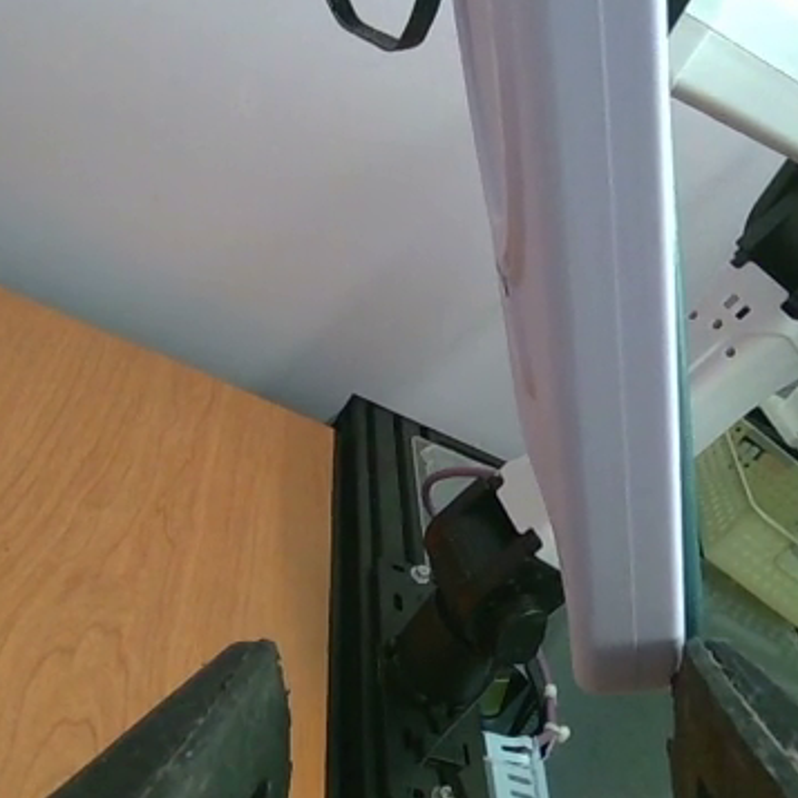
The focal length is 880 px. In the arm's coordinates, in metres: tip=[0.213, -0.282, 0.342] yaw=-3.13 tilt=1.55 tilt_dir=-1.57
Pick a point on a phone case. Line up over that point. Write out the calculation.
Phone case: pixel (573, 285)
Spot straight below the gripper: (476, 696)
Offset right in the image ≈ -0.018 m, after correcting for the viewing angle (in raw pixels, the point is right of the landing spot)
Offset up in the image ≈ 0.000 m
Image right, in the arm's axes = (cos(yaw), sin(yaw)) = (cos(-3.13), sin(-3.13)) = (-1.000, -0.012)
Image up, in the arm's axes = (-sin(yaw), cos(yaw)) = (0.012, -1.000)
Move = offset right · image right + offset up · image up = -0.018 · (-1.000, -0.012) + 0.000 · (0.012, -1.000) = (0.018, 0.000) m
New position = tip + move = (0.213, -0.282) + (0.018, 0.000) = (0.231, -0.282) m
Length of the move = √(0.018² + 0.000²) = 0.018 m
Lined up already (within 0.02 m)? 0.018 < 0.02, so yes
